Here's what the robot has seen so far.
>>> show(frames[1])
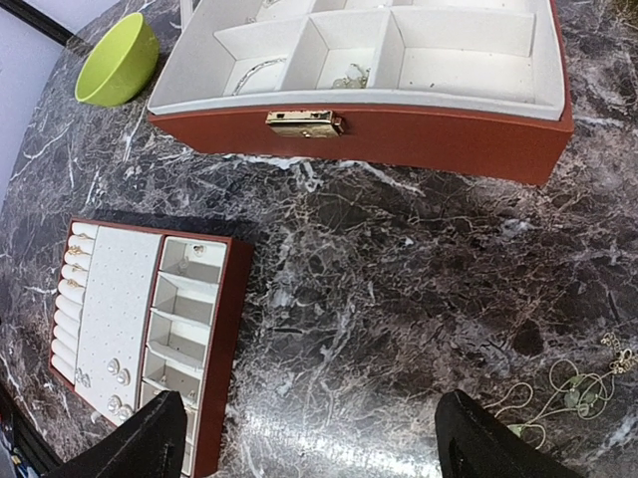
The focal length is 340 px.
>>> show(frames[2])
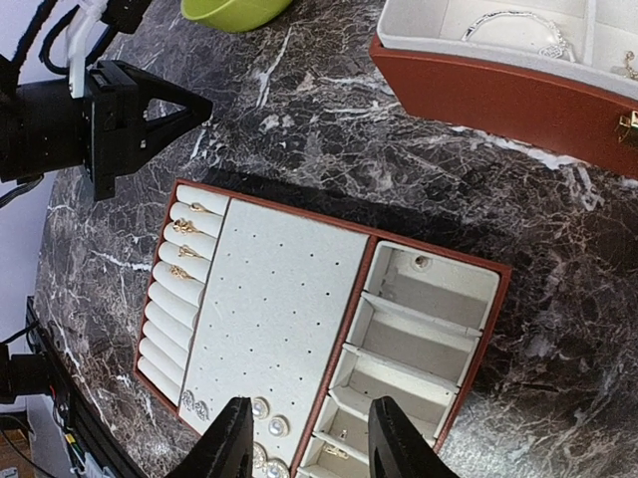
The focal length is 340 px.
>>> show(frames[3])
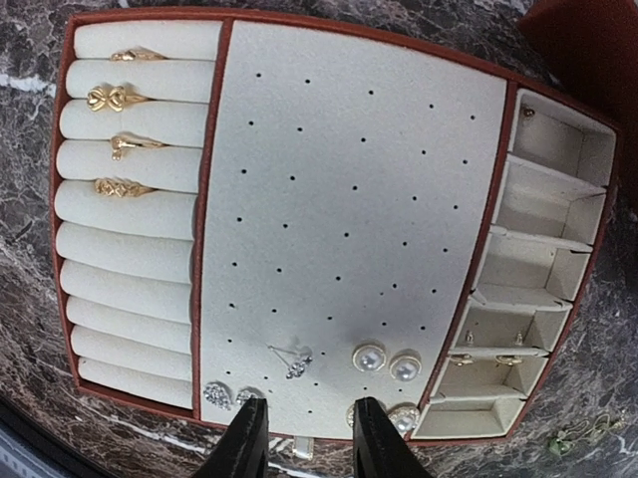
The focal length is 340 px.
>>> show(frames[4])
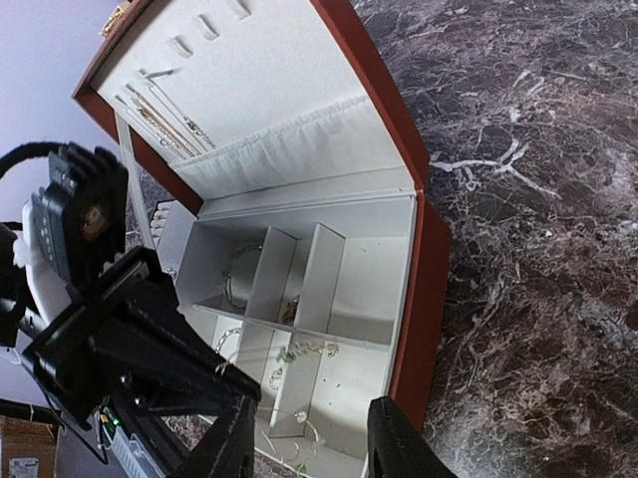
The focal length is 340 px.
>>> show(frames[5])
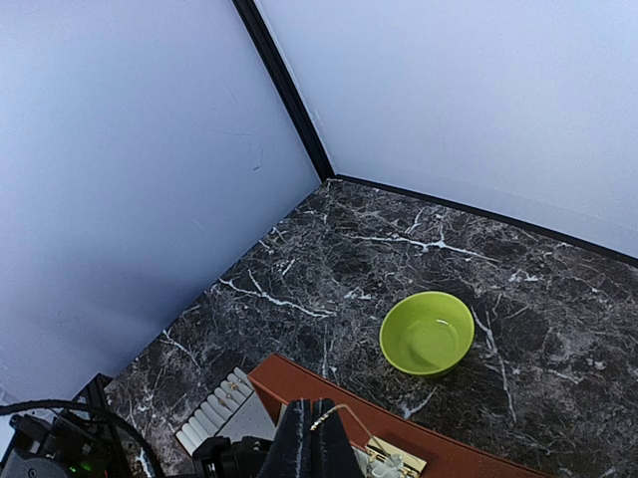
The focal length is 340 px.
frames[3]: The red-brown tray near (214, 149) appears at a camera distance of 4in.
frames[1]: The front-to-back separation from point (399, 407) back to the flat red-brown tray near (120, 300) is 3in.
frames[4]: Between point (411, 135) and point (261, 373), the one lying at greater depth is point (261, 373).
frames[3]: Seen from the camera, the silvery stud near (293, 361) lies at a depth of 5in.
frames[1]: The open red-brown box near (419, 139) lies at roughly 6in from the camera.
